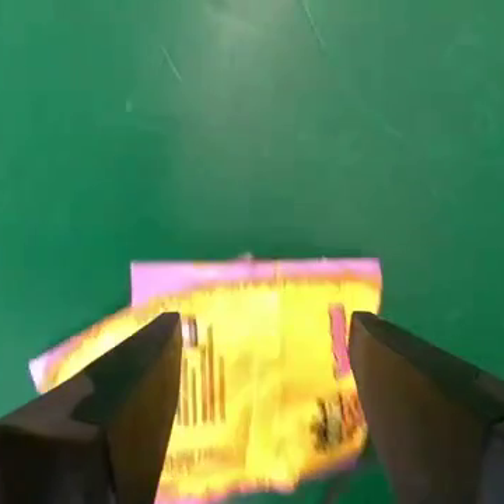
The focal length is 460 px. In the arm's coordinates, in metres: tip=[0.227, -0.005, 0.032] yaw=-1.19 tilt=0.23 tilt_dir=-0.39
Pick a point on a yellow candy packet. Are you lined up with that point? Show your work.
Yellow candy packet: pixel (248, 367)
Going straight down, the gripper lands at: (248, 302)
Offset right in the picture ~ 0.000 m
Offset up in the picture ~ -0.021 m
Picture right, in the arm's axes = (cos(yaw), sin(yaw)) = (cos(-1.19), sin(-1.19)) = (0.372, -0.928)
Picture up, in the arm's axes = (-sin(yaw), cos(yaw)) = (0.928, 0.372)
Move = offset right * picture right + offset up * picture up = 0.000 * (0.372, -0.928) + (-0.021) * (0.928, 0.372) = (-0.019, -0.008) m
Target = tip + move = (0.227, -0.005) + (-0.019, -0.008) = (0.208, -0.013) m
Distance to move = sqrt((-0.019)**2 + (-0.008)**2) = 0.021 m
Lined up (within 0.02 m)? 0.021 >= 0.02, so no
